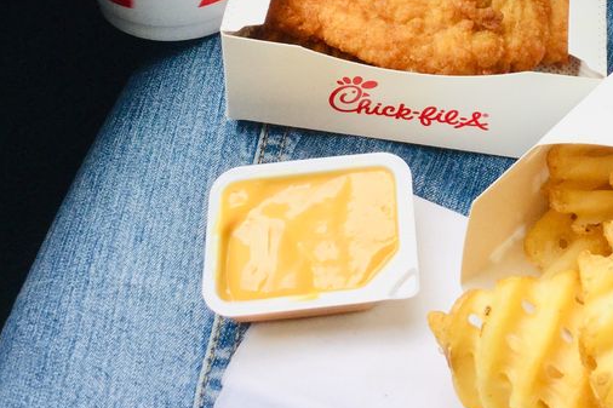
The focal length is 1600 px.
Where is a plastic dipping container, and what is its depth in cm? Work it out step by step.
Pixel: (309, 237)
Edge pixels: (205, 259), (413, 216)
Apparent size = sqrt((413 - 205)^2 + (259 - 216)^2) = 212 px
Actual size ≈ 5.7 cm
Distance from the camera = focal length * actual size / apparent size = 1600 * 5.7 / 212 = 43.0 cm
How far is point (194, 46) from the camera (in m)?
0.505
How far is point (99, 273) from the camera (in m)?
0.445
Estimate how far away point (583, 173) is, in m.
0.424
